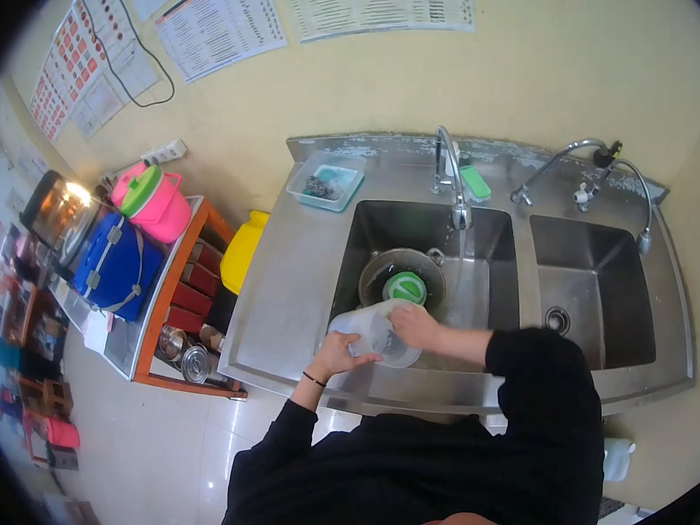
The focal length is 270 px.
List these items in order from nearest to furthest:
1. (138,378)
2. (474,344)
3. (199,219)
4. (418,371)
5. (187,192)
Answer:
(474,344)
(418,371)
(138,378)
(199,219)
(187,192)

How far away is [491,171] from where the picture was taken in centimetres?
74.8

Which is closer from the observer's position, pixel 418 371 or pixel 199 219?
pixel 418 371

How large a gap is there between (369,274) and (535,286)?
53.5cm

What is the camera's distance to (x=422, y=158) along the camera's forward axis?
0.767m

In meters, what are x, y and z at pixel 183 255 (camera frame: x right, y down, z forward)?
(-0.649, -0.026, 0.904)

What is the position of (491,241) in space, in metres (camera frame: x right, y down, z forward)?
(0.481, -0.072, 0.829)

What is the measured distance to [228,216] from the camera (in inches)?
54.86

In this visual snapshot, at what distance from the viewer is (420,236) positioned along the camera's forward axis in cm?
89.4

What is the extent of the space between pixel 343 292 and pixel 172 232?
670 millimetres

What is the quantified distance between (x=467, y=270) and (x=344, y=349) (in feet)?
2.120

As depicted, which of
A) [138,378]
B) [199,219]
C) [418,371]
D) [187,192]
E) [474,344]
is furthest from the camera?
[187,192]

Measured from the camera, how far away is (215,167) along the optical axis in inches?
40.50

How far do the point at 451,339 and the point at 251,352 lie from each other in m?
0.468

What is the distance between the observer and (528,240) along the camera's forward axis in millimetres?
608

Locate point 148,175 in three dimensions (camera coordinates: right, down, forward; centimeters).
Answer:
(-72.2, -30.2, 72.5)

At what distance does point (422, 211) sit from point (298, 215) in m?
0.400

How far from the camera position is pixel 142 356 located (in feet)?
2.408

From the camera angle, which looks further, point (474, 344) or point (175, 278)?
point (175, 278)

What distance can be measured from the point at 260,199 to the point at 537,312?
1.207 meters

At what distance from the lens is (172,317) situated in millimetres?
1288

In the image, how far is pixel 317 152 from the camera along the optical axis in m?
0.850
